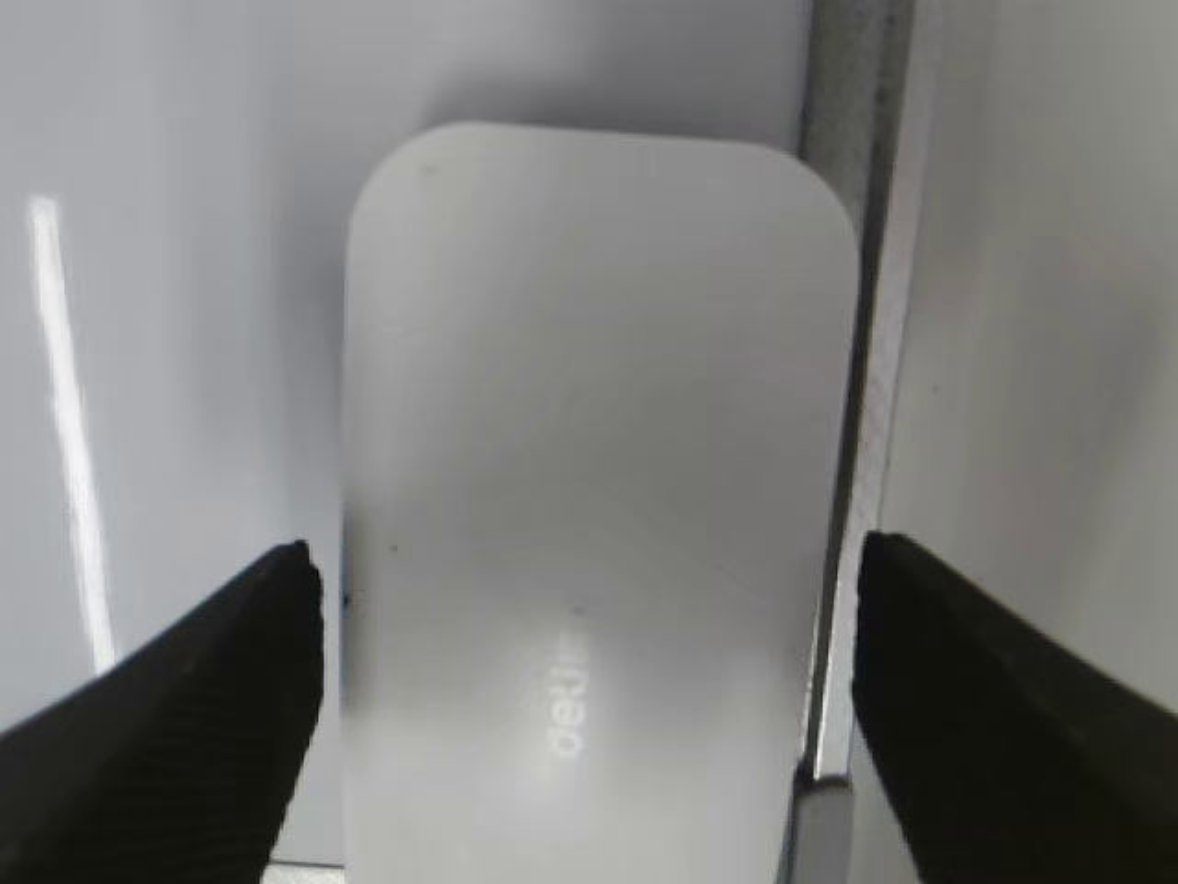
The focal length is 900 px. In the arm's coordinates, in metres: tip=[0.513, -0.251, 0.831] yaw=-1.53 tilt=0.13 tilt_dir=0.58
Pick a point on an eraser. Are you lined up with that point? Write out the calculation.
Eraser: at (589, 424)
Spot straight below the gripper: (584, 598)
Error right in the image ~ 0.001 m
Error up in the image ~ 0.024 m
Image right, in the arm's axes = (cos(yaw), sin(yaw)) = (cos(-1.53), sin(-1.53)) = (0.041, -0.999)
Image up, in the arm's axes = (-sin(yaw), cos(yaw)) = (0.999, 0.041)
Move = error right * image right + error up * image up = 0.001 * (0.041, -0.999) + 0.024 * (0.999, 0.041) = (0.024, 0.000) m
Goal = tip + move = (0.513, -0.251) + (0.024, 0.000) = (0.537, -0.251) m
Distance to move = sqrt(0.024**2 + 0.000**2) = 0.024 m
Lined up (within 0.02 m)? 0.024 >= 0.02, so no
